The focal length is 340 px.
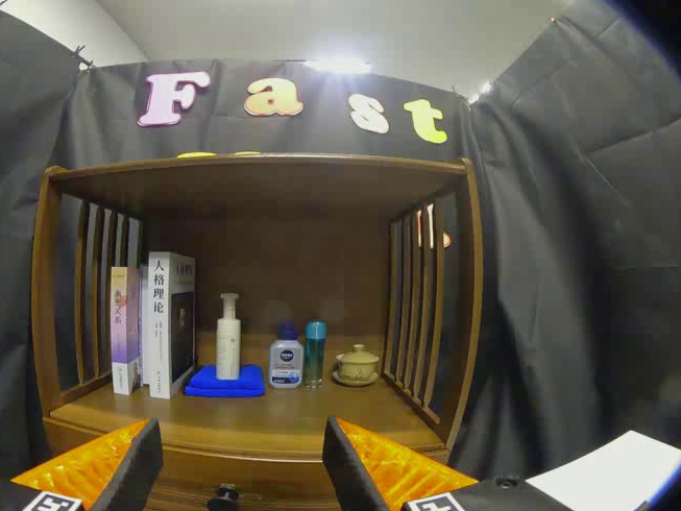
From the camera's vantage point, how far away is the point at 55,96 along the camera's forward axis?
2.763ft

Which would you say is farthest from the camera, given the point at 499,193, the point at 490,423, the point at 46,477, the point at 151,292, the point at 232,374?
the point at 499,193

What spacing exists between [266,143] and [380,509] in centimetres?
122.6

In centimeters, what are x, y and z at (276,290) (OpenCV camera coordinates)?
(-12.9, 8.2, 68.7)

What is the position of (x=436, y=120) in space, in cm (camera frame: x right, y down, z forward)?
(44.3, -65.8, 132.5)

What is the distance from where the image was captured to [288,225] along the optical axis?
2.323ft

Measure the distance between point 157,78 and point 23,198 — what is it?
0.788m

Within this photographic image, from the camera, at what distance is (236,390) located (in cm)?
49.9

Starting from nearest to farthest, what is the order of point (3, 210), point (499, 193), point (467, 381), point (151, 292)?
1. point (467, 381)
2. point (151, 292)
3. point (3, 210)
4. point (499, 193)

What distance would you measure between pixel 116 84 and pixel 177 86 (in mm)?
266

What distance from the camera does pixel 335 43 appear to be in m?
1.475

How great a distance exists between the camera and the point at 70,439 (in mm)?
274

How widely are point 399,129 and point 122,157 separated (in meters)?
1.061

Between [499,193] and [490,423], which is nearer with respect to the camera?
[490,423]

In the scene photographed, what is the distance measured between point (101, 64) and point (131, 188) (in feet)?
4.461

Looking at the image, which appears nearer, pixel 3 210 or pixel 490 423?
pixel 3 210

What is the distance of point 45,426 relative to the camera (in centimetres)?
27.1

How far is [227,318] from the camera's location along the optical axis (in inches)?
22.77

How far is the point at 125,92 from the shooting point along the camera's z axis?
3.365 feet

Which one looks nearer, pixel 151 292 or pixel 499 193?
pixel 151 292

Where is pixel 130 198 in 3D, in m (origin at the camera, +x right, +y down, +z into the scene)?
(-0.335, -0.117, 0.479)

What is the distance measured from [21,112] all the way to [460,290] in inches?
54.60

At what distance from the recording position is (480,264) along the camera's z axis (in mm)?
380
